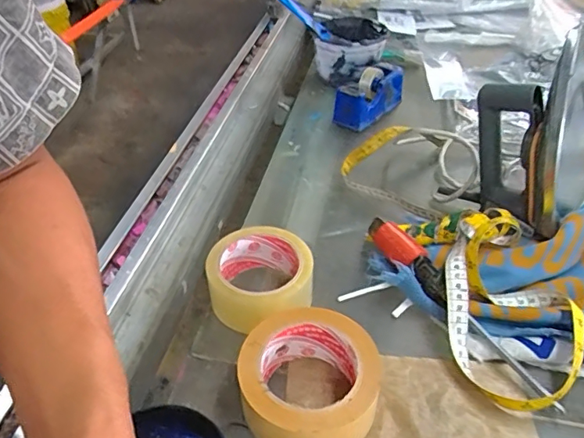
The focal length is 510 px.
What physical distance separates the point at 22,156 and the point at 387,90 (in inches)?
22.87

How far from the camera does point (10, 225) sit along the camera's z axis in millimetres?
296

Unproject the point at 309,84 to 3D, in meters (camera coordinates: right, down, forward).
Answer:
(0.031, -0.230, 0.867)

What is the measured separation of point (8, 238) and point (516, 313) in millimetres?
426

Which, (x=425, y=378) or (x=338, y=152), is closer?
(x=425, y=378)

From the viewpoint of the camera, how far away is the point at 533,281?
19.71 inches

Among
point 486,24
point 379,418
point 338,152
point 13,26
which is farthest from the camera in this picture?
point 486,24

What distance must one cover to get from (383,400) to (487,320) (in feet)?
0.43

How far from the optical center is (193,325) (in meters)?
0.49

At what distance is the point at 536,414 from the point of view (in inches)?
16.40

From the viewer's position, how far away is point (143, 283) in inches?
20.89

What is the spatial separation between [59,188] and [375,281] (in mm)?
319

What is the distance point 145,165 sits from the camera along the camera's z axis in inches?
85.74

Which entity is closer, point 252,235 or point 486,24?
point 252,235

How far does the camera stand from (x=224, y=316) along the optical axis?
48.8cm

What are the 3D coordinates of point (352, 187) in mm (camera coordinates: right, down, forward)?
(78, -41, 651)

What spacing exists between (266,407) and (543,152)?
40.3 cm

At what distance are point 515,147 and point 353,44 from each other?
0.30 metres

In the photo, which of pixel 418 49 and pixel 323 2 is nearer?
pixel 418 49

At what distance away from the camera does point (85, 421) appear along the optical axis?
21.5 cm

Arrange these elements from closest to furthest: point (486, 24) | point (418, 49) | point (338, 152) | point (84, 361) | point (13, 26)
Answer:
point (84, 361) < point (13, 26) < point (338, 152) < point (418, 49) < point (486, 24)

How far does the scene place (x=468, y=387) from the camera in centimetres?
43.6

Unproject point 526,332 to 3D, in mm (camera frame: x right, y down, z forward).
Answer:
(213, 103, 465)
